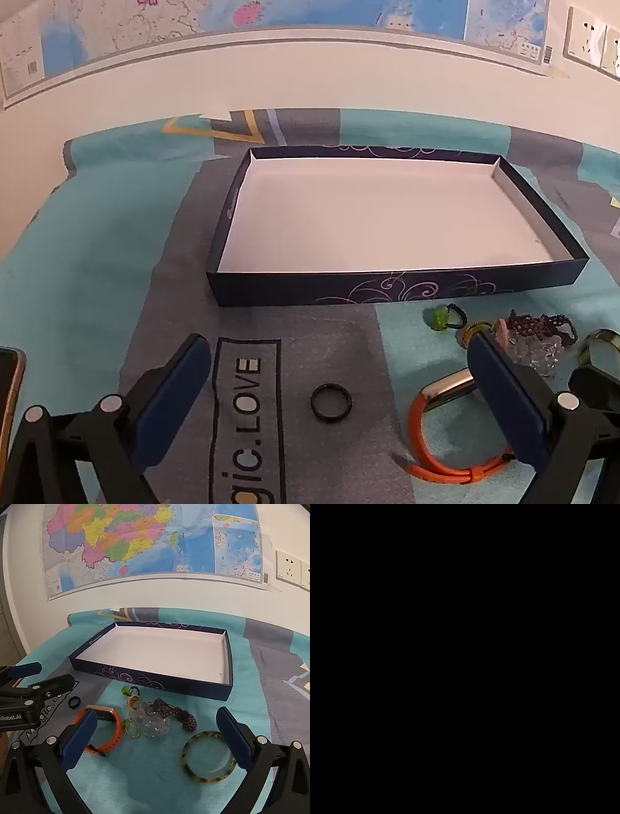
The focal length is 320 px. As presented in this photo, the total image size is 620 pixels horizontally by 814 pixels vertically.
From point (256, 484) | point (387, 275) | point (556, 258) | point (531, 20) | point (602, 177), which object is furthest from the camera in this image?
point (602, 177)

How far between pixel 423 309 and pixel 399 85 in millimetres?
305

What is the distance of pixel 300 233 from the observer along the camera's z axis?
0.265 meters

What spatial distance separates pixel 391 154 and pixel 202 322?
0.844 ft

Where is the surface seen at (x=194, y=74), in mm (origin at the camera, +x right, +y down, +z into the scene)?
(-158, -230, 358)

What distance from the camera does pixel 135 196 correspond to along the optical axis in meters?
0.327

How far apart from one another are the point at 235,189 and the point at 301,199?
0.213 ft

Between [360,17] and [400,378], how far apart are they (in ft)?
1.260

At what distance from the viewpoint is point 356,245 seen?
254 millimetres

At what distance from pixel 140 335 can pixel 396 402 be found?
16.8 centimetres

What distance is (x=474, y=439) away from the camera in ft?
0.447

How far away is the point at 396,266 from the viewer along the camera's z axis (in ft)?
0.774

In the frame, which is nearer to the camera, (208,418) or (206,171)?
(208,418)

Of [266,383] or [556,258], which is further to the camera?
[556,258]

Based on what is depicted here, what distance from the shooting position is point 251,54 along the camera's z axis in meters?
0.343

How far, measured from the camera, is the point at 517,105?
36.5cm

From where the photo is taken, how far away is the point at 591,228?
0.867 ft

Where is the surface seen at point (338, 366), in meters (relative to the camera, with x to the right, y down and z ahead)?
(0.016, 0.067, 0.179)

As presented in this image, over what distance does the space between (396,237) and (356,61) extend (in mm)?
245

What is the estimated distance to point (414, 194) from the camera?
0.308 metres

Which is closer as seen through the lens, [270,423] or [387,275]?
[270,423]

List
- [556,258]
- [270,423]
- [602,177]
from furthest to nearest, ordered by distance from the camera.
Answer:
1. [602,177]
2. [556,258]
3. [270,423]

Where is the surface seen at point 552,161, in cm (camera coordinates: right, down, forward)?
(38.7, -14.6, 39.3)
